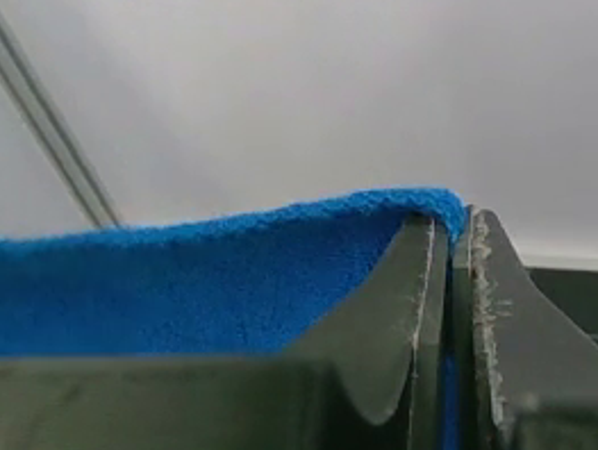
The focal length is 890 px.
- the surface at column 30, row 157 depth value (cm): 114
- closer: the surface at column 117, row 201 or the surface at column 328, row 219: surface at column 328, row 219
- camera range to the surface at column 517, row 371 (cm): 8
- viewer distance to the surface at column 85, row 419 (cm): 4
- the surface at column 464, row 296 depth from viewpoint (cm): 10
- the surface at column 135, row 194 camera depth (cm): 120
